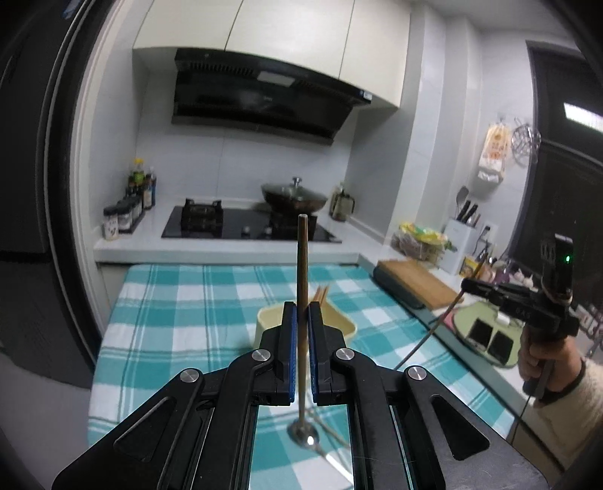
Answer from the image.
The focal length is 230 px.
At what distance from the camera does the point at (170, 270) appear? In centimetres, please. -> 64.9 centimetres from the camera.
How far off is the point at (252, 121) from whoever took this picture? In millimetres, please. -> It's about 1008 millimetres away.
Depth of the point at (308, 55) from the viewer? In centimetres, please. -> 71.3 centimetres or so.
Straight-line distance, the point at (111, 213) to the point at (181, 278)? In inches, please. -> Close to 13.7 inches.
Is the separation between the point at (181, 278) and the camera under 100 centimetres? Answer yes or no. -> yes
